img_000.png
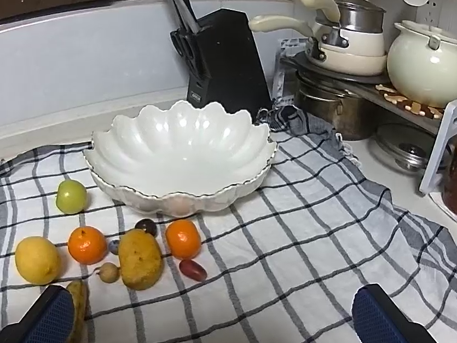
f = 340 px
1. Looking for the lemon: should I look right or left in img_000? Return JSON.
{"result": "left"}
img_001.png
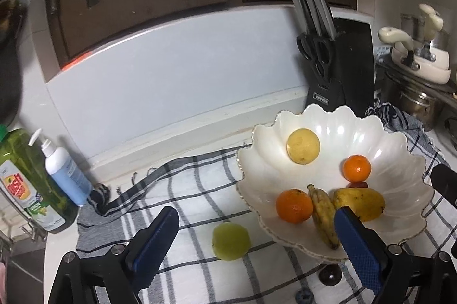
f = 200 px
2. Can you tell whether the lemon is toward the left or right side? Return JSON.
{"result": "right"}
